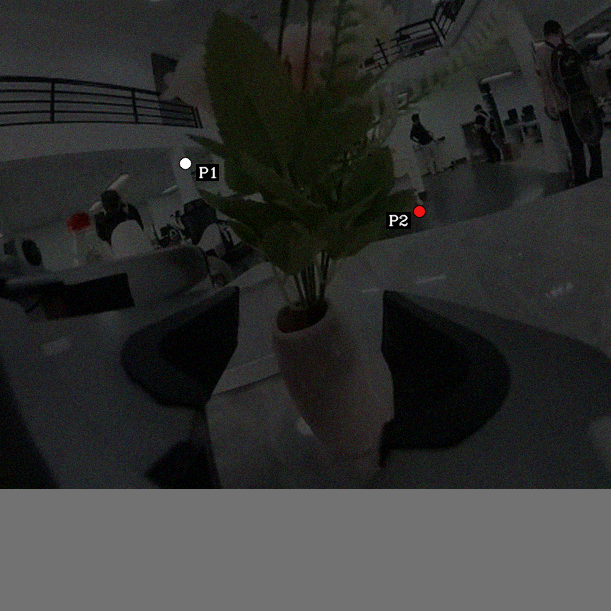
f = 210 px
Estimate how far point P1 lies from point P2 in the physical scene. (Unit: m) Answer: 4.12 metres
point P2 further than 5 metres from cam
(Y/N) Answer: N
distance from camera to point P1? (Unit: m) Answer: 3.55 metres
